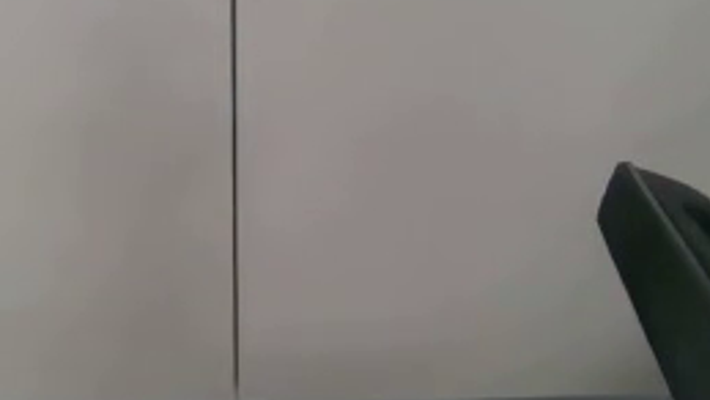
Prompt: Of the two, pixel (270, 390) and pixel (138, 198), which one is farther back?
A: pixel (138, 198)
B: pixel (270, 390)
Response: B: pixel (270, 390)

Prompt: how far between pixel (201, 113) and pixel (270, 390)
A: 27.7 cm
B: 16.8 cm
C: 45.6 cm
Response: A: 27.7 cm

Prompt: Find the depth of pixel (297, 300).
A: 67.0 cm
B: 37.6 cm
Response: A: 67.0 cm

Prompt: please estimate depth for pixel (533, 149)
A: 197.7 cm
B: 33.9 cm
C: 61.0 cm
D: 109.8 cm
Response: C: 61.0 cm

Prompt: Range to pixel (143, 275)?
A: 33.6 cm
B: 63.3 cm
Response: B: 63.3 cm

